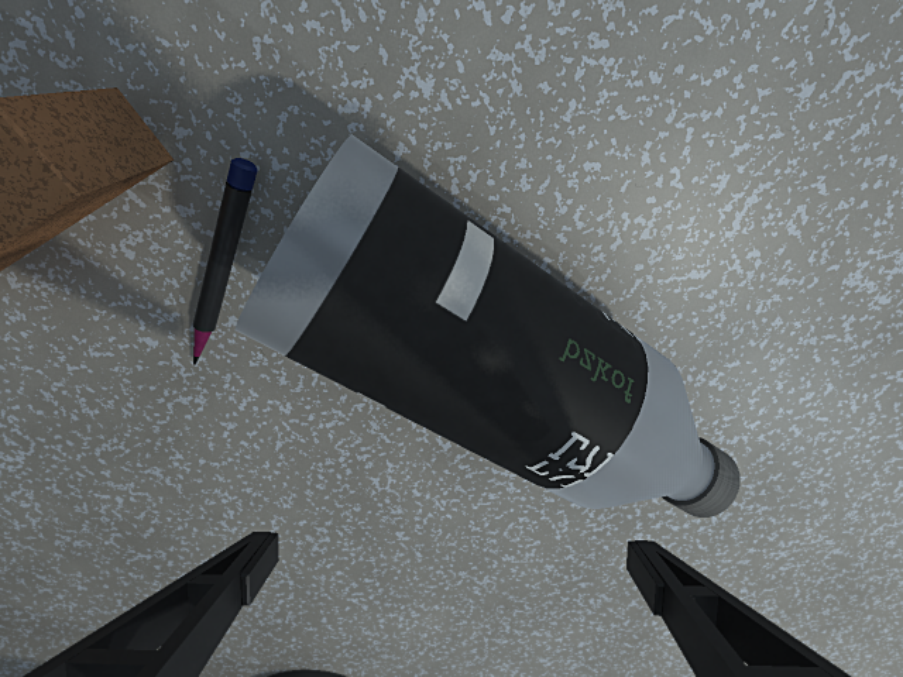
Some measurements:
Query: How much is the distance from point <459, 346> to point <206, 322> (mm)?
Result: roughly 111 millimeters
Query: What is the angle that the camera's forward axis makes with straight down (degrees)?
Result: roughly 31°
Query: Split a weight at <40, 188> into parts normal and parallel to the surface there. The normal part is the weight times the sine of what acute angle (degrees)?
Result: roughly 90°
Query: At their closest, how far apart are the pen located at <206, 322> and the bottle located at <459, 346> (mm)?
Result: roughly 18 millimeters
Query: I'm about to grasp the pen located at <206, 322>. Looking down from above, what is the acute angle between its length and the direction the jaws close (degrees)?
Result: roughly 65°
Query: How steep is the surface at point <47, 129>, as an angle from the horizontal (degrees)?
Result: roughly 90°
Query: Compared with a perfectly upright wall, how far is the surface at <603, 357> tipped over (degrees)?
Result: roughly 37°
